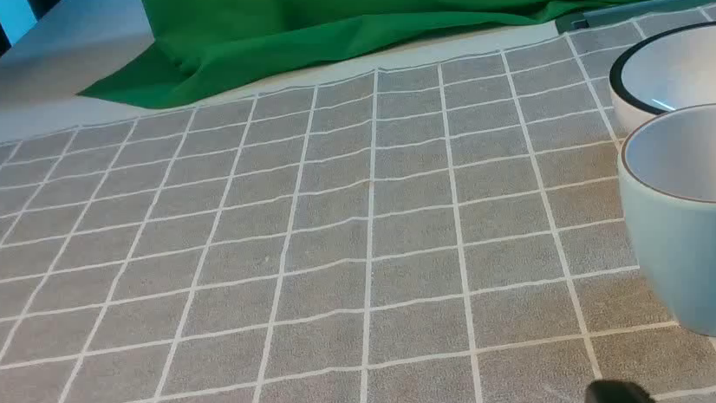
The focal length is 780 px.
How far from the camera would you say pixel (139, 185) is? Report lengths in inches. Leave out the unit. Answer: 21.1
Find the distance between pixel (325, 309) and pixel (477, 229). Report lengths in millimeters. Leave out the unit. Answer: 90
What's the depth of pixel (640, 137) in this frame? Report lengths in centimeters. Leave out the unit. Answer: 30.3
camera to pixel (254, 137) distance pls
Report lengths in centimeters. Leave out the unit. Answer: 55.8
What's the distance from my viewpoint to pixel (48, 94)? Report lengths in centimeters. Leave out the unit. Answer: 73.2
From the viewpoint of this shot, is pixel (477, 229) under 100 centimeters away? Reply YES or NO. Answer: YES
